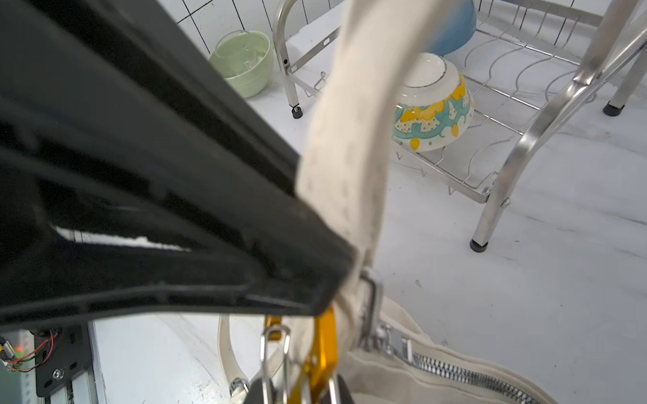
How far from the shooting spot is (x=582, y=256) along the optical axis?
1.114ft

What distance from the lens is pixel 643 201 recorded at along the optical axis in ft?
1.165

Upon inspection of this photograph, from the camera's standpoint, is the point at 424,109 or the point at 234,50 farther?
the point at 234,50

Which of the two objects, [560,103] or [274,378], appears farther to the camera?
[560,103]

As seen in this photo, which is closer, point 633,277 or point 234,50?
point 633,277

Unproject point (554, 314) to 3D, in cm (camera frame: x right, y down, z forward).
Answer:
(21.3, 9.8, 31.9)

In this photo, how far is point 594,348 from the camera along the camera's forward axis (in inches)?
11.85

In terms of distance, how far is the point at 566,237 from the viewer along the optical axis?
13.83 inches

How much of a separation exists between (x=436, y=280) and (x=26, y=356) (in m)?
0.512

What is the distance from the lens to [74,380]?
1.224ft

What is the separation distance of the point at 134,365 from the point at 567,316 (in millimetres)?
458

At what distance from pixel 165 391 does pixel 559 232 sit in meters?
0.449

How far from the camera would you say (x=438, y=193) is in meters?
0.403

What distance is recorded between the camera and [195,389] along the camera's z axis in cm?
34.3

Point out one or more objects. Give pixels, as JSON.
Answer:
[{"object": "gold clip", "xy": [327, 342]}]

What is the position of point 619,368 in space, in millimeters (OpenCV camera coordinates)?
(246, 130, 292)

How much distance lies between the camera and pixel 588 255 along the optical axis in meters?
0.339

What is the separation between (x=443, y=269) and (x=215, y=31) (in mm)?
554
